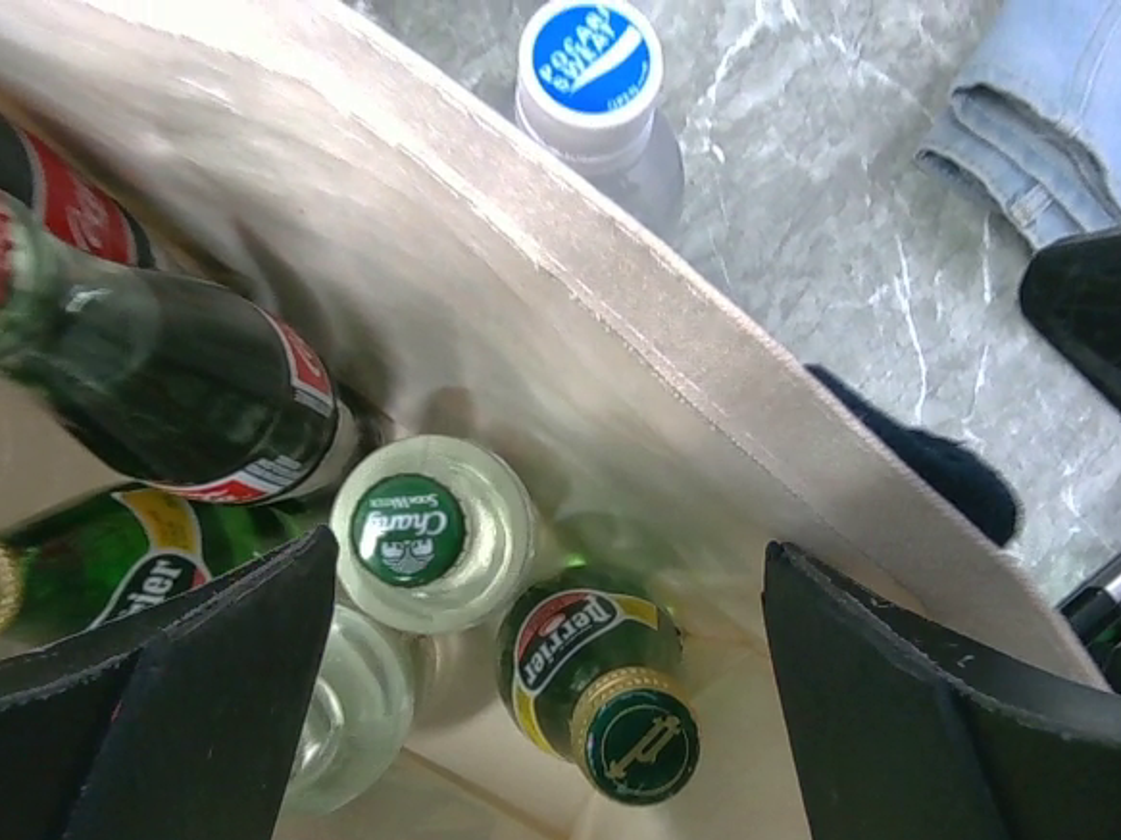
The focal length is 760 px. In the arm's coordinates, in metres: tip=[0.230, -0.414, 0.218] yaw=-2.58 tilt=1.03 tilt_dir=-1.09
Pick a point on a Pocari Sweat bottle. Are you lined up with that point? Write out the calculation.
Pocari Sweat bottle: at (591, 68)
Going straight down, the gripper lands at: (511, 568)
Gap right in the picture ≈ 0.006 m
Gap up in the picture ≈ 0.098 m
Picture right, in the arm's axes = (cos(yaw), sin(yaw)) = (cos(-2.58), sin(-2.58)) = (-0.846, -0.533)
Picture up, in the arm's axes = (-sin(yaw), cos(yaw)) = (0.533, -0.846)
Move = gap right × picture right + gap up × picture up = 0.006 × (-0.846, -0.533) + 0.098 × (0.533, -0.846) = (0.047, -0.086) m
New position = tip + move = (0.230, -0.414) + (0.047, -0.086) = (0.277, -0.500) m
Distance to move = √(0.047² + (-0.086)²) = 0.098 m
Lined up (within 0.02 m)? 0.098 ≥ 0.02, so no
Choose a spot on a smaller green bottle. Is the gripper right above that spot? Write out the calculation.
Smaller green bottle: at (591, 654)
Going straight down, the gripper lands at: (511, 568)
Gap right in the picture ≈ 0.017 m
Gap up in the picture ≈ -0.025 m
Picture right, in the arm's axes = (cos(yaw), sin(yaw)) = (cos(-2.58), sin(-2.58)) = (-0.846, -0.533)
Picture up, in the arm's axes = (-sin(yaw), cos(yaw)) = (0.533, -0.846)
Move = gap right × picture right + gap up × picture up = 0.017 × (-0.846, -0.533) + (-0.025) × (0.533, -0.846) = (-0.028, 0.012) m
New position = tip + move = (0.230, -0.414) + (-0.028, 0.012) = (0.202, -0.402) m
Distance to move = √((-0.028)² + 0.012²) = 0.030 m
Lined up (within 0.02 m)? 0.030 ≥ 0.02, so no
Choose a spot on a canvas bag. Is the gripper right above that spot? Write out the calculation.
Canvas bag: at (381, 148)
Going straight down, the gripper lands at: (511, 568)
Gap right in the picture ≈ -0.032 m
Gap up in the picture ≈ 0.067 m
Picture right, in the arm's axes = (cos(yaw), sin(yaw)) = (cos(-2.58), sin(-2.58)) = (-0.846, -0.533)
Picture up, in the arm's axes = (-sin(yaw), cos(yaw)) = (0.533, -0.846)
Move = gap right × picture right + gap up × picture up = -0.032 × (-0.846, -0.533) + 0.067 × (0.533, -0.846) = (0.063, -0.040) m
New position = tip + move = (0.230, -0.414) + (0.063, -0.040) = (0.293, -0.454) m
Distance to move = √(0.063² + (-0.040)²) = 0.075 m
Lined up (within 0.02 m)? 0.075 ≥ 0.02, so no
